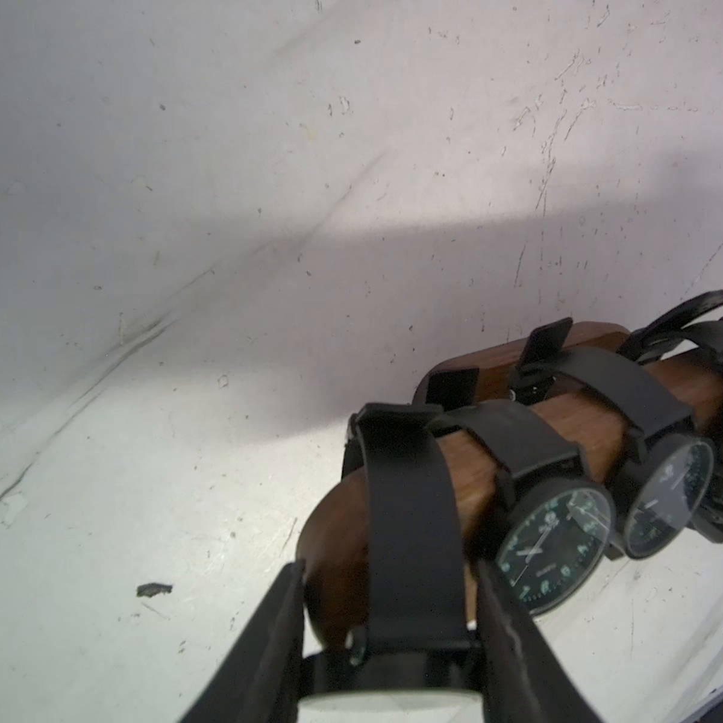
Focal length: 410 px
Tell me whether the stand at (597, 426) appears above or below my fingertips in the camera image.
Above.
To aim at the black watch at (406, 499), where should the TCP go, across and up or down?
Right by 0.002 metres and up by 0.031 metres.
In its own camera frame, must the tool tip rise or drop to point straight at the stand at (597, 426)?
Up.
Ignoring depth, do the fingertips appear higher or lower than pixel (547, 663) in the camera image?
Higher.
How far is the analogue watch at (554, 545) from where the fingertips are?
0.038 metres.
